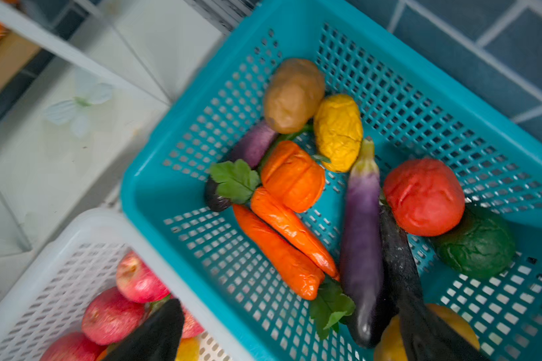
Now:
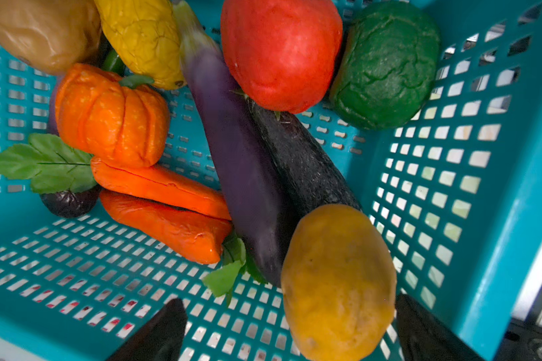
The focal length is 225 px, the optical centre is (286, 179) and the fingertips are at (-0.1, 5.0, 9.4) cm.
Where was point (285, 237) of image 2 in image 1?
[381, 310]
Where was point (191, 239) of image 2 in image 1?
[305, 275]
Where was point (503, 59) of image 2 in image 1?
out of view
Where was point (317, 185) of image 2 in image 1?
[406, 284]
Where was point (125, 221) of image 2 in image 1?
[253, 235]
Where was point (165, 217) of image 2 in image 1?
[288, 250]
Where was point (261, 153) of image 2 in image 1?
[380, 248]
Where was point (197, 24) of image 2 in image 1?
[374, 156]
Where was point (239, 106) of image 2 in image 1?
[378, 213]
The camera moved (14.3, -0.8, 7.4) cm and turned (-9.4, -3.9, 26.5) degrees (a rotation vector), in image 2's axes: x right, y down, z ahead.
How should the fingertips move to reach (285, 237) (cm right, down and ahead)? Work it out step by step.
In image 1: (381, 310)
Lens distortion: small
With the camera's turn undone = (381, 310) rotated by (9.4, 3.9, -26.5) degrees = (433, 213)
Parallax in x = 433 - 285 = 148 px
Pixels from centre = 433 - 286 = 147 px
Depth = (focal length * move right - pixels from centre * move ahead) / parallax = (225 * 14.3 - 147 * 7.4) / 148 = (3217.5 - 1087.8) / 148 = 2129.7 / 148 = 14.4 cm
Right of the camera ≈ -0.1 cm
Down from the camera ≈ 3.4 cm
From the fingertips = (right, down, depth) - fingertips = (-0.1, 3.4, 14.4) - (-0.1, 5.0, 9.4) = (0.0, -1.6, 5.0) cm
Would the fingertips close on that exact spot? no
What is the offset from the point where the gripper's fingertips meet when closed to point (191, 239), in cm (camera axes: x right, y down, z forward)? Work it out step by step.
In image 1: (305, 275)
Lens distortion: small
With the camera's turn undone = (305, 275) rotated by (9.4, 3.9, -26.5) degrees = (350, 215)
Parallax in x = 350 - 191 = 159 px
Pixels from centre = 350 - 286 = 64 px
Depth = (focal length * move right - pixels from centre * move ahead) / parallax = (225 * 14.3 - 64 * 7.4) / 159 = (3217.5 - 473.6) / 159 = 2743.9 / 159 = 17.3 cm
Right of the camera ≈ -7.4 cm
Down from the camera ≈ 4.3 cm
From the fingertips = (right, down, depth) - fingertips = (-7.4, 4.3, 17.3) - (-0.1, 5.0, 9.4) = (-7.3, -0.7, 7.9) cm
Would the fingertips close on that exact spot? no
